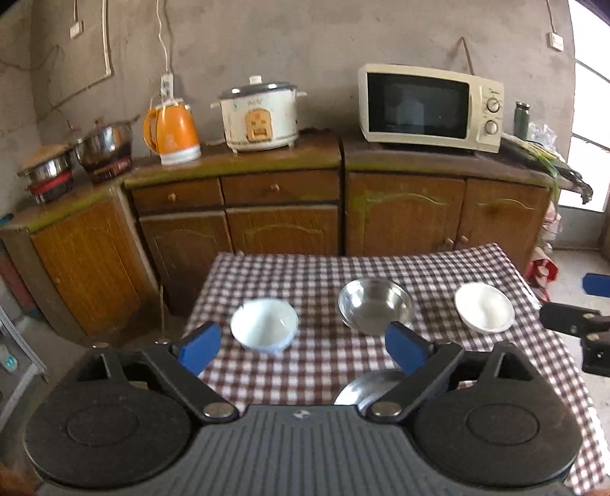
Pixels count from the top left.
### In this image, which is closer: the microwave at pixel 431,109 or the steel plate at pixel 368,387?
the steel plate

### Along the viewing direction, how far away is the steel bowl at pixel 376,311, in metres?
0.617 m

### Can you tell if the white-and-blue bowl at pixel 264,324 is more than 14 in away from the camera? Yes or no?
yes

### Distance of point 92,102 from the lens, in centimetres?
108.4 cm

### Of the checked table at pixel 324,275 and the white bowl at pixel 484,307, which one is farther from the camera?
the checked table

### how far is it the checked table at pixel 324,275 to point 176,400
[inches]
26.6 in

